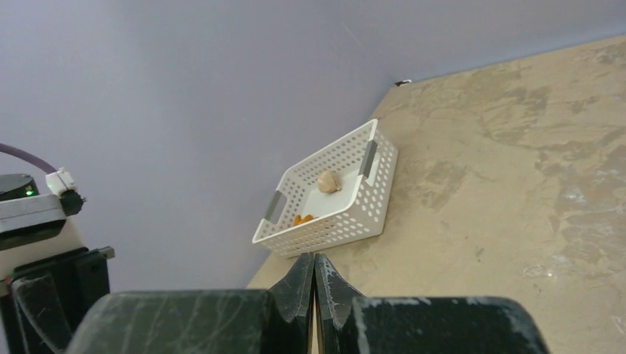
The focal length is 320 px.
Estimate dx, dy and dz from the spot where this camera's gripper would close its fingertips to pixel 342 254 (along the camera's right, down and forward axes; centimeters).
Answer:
(4.4, 8.9, 40.4)

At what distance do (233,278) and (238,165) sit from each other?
10.72 inches

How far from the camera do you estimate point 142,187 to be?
0.67m

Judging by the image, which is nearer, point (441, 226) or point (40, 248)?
point (40, 248)

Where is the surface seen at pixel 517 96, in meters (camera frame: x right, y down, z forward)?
(0.294, -0.125, 0.467)

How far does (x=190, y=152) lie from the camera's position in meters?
0.70

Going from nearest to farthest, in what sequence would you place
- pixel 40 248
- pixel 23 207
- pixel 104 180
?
1. pixel 23 207
2. pixel 40 248
3. pixel 104 180

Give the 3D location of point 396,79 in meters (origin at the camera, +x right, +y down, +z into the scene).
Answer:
(0.204, -0.269, 0.844)

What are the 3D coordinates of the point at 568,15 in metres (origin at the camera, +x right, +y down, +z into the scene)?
(0.348, -0.230, 0.441)

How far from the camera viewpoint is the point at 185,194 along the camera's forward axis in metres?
0.70

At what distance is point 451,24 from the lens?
581 mm

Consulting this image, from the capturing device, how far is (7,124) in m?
0.57

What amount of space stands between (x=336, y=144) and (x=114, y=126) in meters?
0.45

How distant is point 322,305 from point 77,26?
0.76 metres

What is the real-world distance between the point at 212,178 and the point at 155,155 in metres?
0.13

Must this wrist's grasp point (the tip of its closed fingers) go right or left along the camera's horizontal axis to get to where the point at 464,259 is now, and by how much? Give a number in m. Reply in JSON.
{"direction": "right", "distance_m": 0.171}

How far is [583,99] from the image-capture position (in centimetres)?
38.1

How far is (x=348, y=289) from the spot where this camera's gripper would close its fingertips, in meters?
0.05

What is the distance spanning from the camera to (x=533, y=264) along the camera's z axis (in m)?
0.31

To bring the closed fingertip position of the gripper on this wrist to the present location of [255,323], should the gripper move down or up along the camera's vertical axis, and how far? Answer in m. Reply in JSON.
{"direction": "up", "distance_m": 0.022}

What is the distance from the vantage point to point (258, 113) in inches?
29.19

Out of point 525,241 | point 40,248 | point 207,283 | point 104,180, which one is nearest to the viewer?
point 40,248

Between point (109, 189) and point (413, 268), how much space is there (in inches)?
23.73

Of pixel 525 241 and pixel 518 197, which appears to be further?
pixel 518 197

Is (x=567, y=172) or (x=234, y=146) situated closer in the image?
(x=567, y=172)

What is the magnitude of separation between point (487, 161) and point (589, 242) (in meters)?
0.17

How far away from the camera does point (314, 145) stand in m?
0.80
